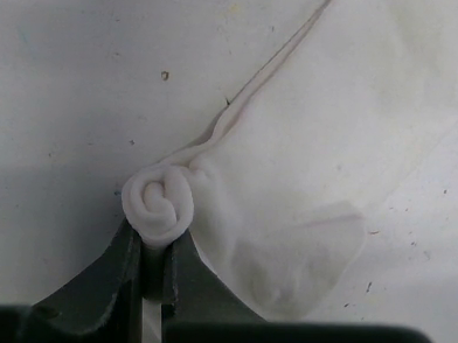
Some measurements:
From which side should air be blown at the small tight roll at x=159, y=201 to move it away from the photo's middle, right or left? right
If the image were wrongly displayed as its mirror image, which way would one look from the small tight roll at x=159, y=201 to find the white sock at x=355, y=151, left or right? left
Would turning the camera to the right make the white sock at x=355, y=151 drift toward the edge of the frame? no
